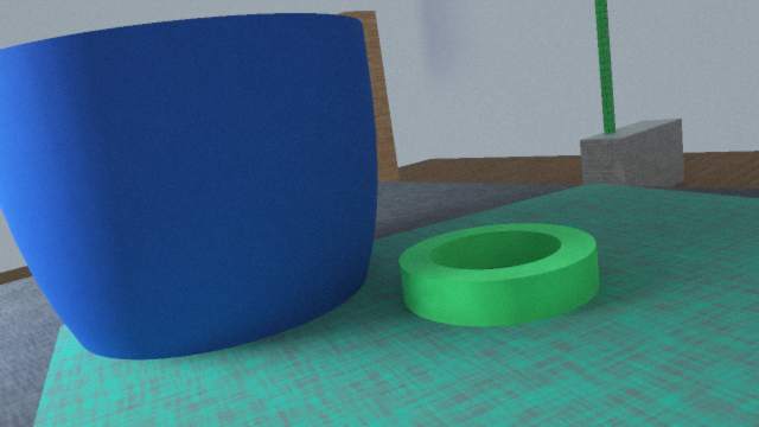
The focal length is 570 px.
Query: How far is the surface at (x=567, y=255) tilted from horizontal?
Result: 0°
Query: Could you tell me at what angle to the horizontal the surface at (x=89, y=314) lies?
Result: 76°
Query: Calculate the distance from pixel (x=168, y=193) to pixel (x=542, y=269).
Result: 18.6 cm
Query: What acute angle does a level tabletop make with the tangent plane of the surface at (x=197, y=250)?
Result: 80°
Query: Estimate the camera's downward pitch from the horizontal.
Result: 11°
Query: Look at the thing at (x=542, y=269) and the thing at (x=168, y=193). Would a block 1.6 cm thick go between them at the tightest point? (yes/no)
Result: yes
